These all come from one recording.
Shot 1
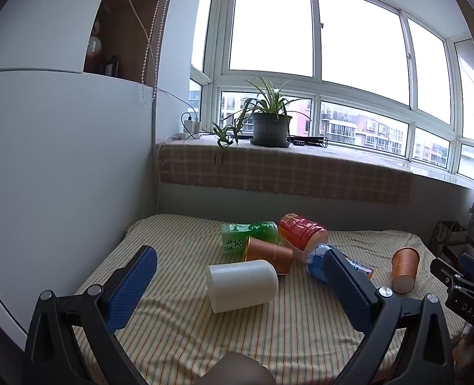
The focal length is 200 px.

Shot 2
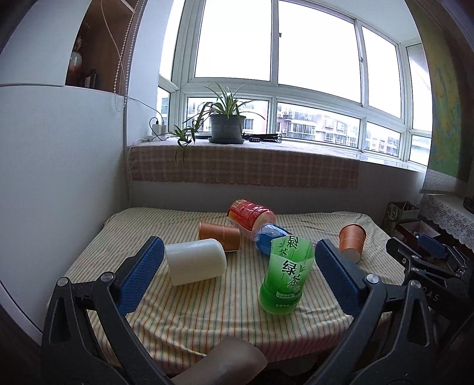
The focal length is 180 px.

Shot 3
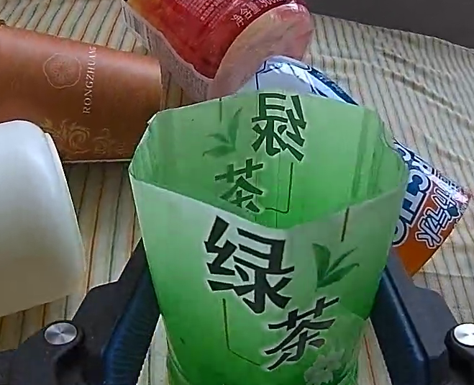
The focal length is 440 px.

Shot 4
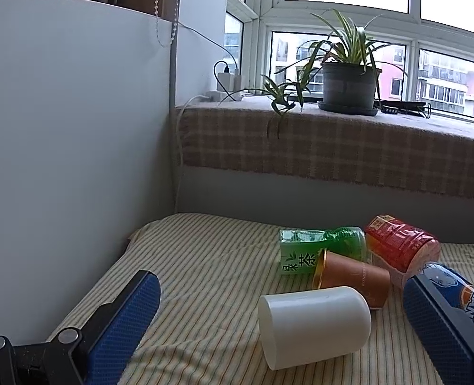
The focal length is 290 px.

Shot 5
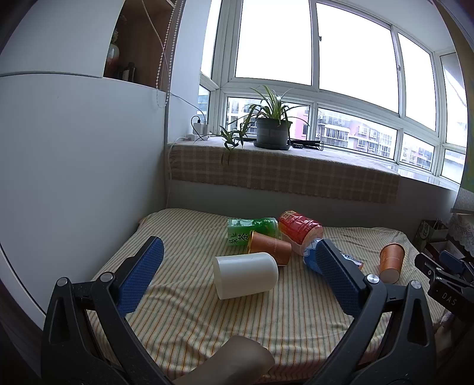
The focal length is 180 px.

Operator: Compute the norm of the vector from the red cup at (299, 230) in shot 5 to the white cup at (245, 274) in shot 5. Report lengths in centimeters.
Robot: Going straight from the red cup at (299, 230) in shot 5 to the white cup at (245, 274) in shot 5 covers 17.2 centimetres.
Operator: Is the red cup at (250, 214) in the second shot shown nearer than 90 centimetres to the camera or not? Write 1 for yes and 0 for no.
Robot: 1
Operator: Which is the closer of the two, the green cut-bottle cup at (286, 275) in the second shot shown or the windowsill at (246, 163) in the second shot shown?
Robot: Looking at the green cut-bottle cup at (286, 275) in the second shot shown and the windowsill at (246, 163) in the second shot shown, the camera sits closer to the green cut-bottle cup.
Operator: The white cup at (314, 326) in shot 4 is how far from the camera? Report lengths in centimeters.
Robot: In camera coordinates, the white cup at (314, 326) in shot 4 has a depth of 22.1 centimetres.
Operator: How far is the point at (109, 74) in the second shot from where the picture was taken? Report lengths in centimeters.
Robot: Along the camera's viewing axis, the point at (109, 74) in the second shot is 45.4 centimetres out.
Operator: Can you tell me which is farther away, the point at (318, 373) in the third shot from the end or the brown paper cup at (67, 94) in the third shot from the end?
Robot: Comparing the point at (318, 373) in the third shot from the end with the brown paper cup at (67, 94) in the third shot from the end, the object at greater depth is the brown paper cup at (67, 94) in the third shot from the end.
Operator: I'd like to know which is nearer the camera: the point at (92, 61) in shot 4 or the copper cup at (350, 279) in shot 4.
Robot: Between the point at (92, 61) in shot 4 and the copper cup at (350, 279) in shot 4, the lens is nearest to the copper cup at (350, 279) in shot 4.
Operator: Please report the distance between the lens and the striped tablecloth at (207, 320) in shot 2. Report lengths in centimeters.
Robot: The distance between the camera and the striped tablecloth at (207, 320) in shot 2 comes out to 20.9 centimetres.
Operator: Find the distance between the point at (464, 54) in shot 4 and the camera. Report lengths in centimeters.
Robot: The point at (464, 54) in shot 4 has a depth from the camera of 92.3 centimetres.
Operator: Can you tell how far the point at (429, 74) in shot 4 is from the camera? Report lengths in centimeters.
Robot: From the lens, the point at (429, 74) in shot 4 is about 104.4 centimetres away.
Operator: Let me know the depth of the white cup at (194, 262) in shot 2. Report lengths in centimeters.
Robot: As far as I can tell, the white cup at (194, 262) in shot 2 is 26.1 centimetres from the camera.
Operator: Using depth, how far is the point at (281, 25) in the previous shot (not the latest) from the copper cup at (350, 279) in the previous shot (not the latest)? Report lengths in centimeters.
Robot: The point at (281, 25) in the previous shot (not the latest) and the copper cup at (350, 279) in the previous shot (not the latest) sit about 119.5 centimetres from each other.
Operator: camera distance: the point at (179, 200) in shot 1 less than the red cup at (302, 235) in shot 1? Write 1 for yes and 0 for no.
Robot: 0
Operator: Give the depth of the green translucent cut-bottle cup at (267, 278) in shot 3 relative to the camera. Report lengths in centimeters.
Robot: From the lens, the green translucent cut-bottle cup at (267, 278) in shot 3 is about 7.9 centimetres away.
